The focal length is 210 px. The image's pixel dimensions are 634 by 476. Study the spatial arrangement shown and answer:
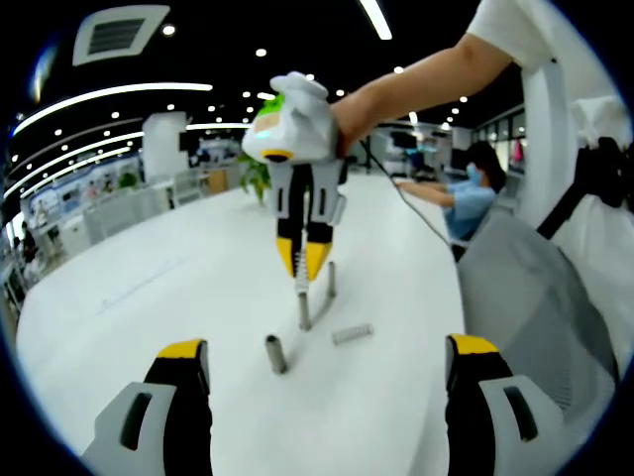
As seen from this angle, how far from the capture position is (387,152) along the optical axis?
4822 millimetres

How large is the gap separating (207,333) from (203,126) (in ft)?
19.952

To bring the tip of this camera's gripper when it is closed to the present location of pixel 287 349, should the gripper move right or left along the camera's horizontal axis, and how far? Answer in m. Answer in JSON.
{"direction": "left", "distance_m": 0.047}

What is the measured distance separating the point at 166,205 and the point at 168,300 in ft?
8.793

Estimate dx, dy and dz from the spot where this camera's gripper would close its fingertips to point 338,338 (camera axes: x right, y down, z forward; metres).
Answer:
(0.015, 0.061, 0.128)

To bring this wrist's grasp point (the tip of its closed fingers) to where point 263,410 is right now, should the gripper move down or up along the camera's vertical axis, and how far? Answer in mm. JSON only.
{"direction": "down", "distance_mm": 107}

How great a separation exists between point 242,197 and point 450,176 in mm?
3469

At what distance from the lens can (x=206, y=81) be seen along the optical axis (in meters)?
2.821

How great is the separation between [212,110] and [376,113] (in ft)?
20.307

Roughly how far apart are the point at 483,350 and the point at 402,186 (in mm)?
1190

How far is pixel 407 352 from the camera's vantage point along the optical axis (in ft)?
0.716

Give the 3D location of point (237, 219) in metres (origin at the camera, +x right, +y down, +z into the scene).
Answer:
(-0.298, -0.080, 0.683)

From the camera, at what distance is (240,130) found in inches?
201.34

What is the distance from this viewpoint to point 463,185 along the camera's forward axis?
1.001m

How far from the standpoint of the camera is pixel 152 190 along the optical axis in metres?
0.811

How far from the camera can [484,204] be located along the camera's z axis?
2.599 feet

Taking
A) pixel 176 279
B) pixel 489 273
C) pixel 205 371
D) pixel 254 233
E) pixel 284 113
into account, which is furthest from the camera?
pixel 254 233

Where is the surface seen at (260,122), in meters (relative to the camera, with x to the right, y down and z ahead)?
(-0.051, -0.097, 0.145)

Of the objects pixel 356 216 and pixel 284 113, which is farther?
pixel 356 216

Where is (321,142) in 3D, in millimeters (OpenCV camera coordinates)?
(-2, -83, 160)

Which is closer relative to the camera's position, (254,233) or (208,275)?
(208,275)

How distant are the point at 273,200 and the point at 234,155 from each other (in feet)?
19.753

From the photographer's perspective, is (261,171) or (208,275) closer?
(208,275)

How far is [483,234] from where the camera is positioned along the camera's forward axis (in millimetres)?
343

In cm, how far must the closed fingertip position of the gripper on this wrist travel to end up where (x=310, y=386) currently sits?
11.6

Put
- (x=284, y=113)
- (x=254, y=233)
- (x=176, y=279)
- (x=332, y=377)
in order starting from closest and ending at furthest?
(x=284, y=113), (x=332, y=377), (x=176, y=279), (x=254, y=233)

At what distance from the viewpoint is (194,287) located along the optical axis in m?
0.334
